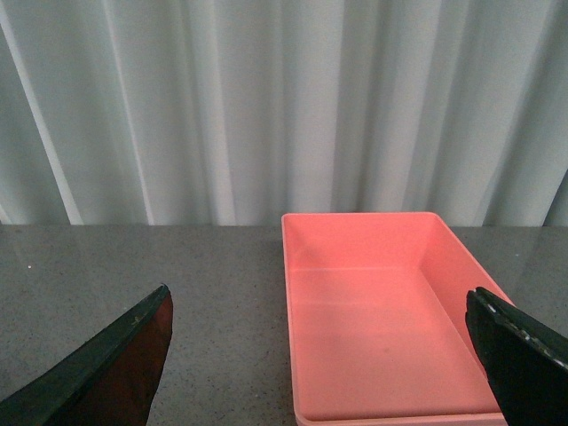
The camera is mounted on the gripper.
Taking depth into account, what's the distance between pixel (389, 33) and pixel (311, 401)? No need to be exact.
Around 0.54 m
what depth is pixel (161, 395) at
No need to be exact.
Around 0.39 m
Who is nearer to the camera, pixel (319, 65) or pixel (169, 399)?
Pixel (169, 399)
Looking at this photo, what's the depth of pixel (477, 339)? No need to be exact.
Around 0.09 m
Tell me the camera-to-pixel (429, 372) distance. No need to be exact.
Around 0.42 m
